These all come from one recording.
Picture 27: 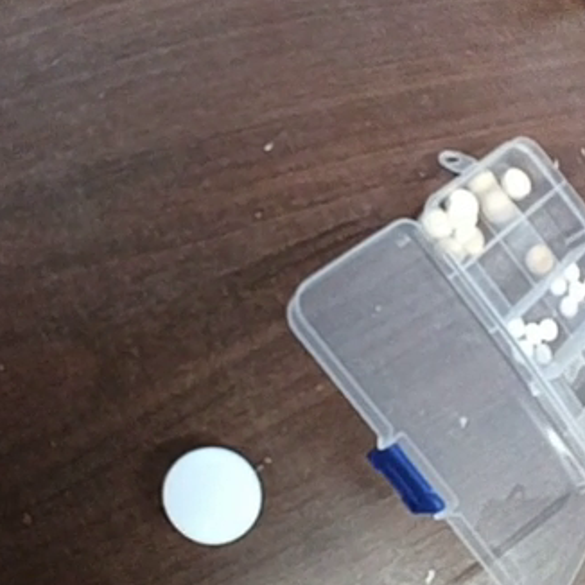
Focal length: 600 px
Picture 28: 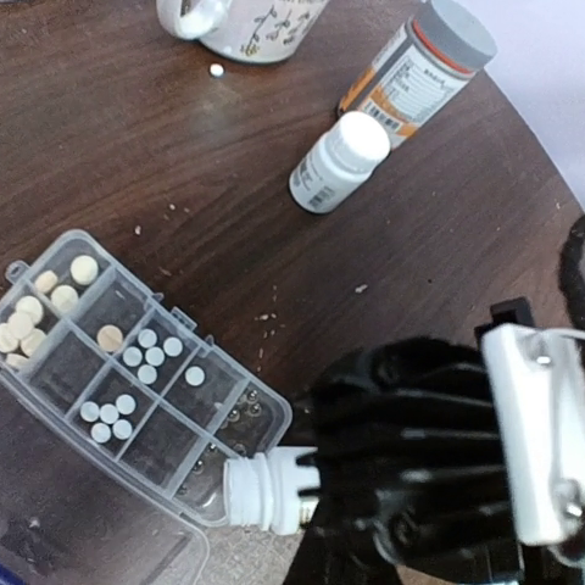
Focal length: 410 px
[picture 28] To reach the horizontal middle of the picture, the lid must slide right.
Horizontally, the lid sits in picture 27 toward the right.
